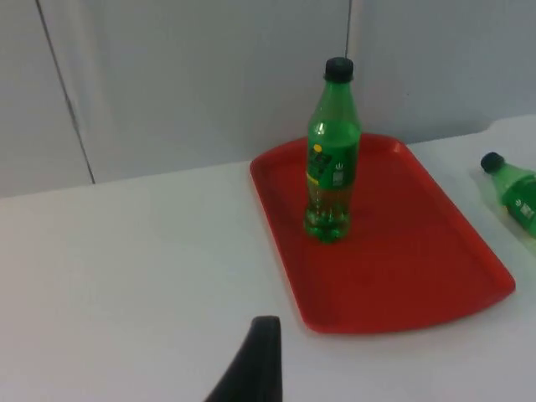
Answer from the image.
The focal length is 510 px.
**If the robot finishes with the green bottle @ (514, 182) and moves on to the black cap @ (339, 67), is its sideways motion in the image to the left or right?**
Left.

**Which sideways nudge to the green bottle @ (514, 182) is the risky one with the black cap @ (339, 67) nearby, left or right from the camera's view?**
Left.

